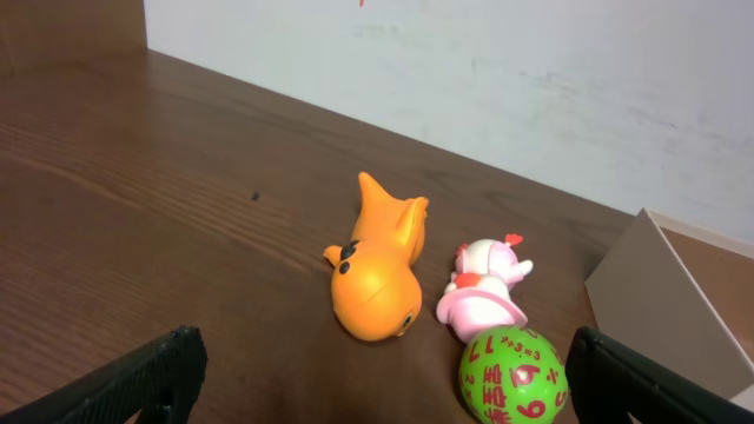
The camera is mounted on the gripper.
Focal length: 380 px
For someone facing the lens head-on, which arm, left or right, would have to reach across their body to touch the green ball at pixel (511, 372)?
right
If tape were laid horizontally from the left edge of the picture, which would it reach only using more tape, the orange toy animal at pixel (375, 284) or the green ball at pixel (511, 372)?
the green ball
